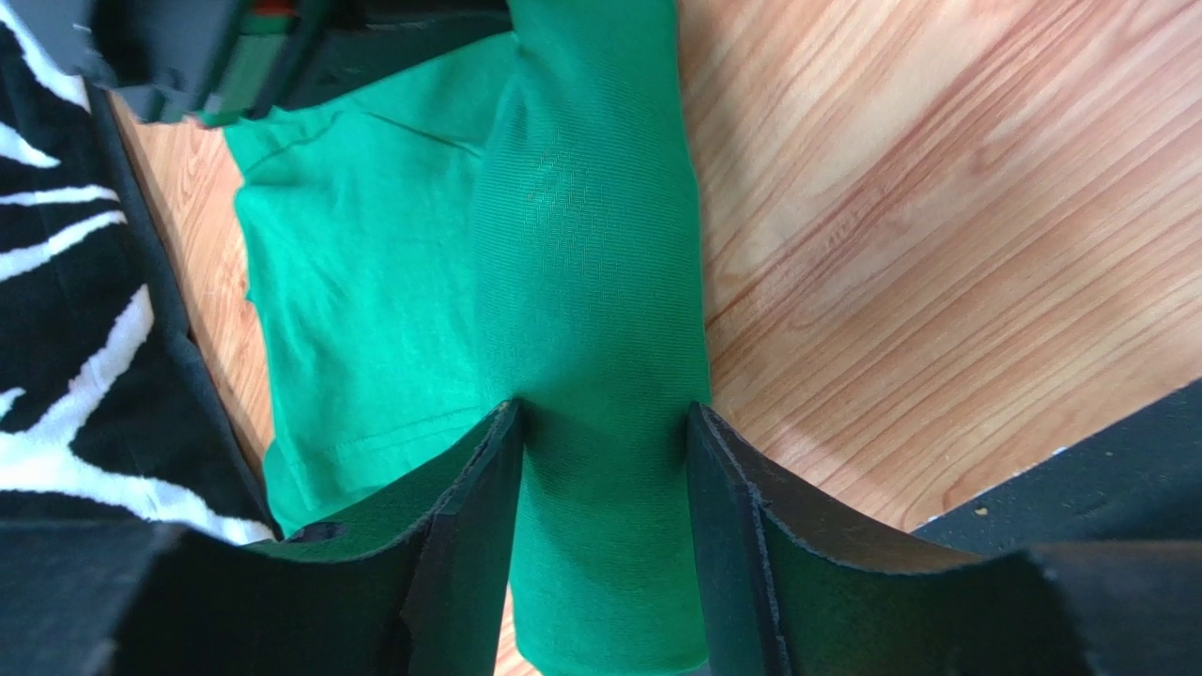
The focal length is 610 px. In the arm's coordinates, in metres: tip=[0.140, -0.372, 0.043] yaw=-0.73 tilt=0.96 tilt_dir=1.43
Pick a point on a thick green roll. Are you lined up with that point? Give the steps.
Thick green roll: pixel (607, 535)
Spot straight below the gripper: (606, 421)
Offset right in the image ≈ 0.005 m
Offset up in the image ≈ -0.026 m
Image right, in the arm's axes = (cos(yaw), sin(yaw)) = (cos(-0.73), sin(-0.73)) = (0.745, -0.667)
Image up, in the arm's axes = (-sin(yaw), cos(yaw)) = (0.667, 0.745)
Move = offset right × image right + offset up × image up = 0.005 × (0.745, -0.667) + (-0.026) × (0.667, 0.745) = (-0.014, -0.023) m
Goal = tip + move = (0.140, -0.372) + (-0.014, -0.023) = (0.126, -0.395) m
Distance to move = √((-0.014)² + (-0.023)²) = 0.027 m
Lined up (within 0.02 m)? 0.027 ≥ 0.02, so no
